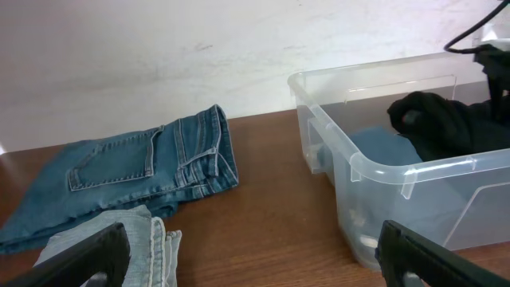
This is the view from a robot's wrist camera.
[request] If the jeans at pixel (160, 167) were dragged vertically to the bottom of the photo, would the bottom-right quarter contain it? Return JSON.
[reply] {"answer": "no"}
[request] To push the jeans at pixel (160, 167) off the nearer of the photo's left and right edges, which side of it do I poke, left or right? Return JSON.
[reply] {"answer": "right"}
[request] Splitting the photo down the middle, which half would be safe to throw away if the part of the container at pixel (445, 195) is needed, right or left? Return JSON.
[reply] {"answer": "left"}
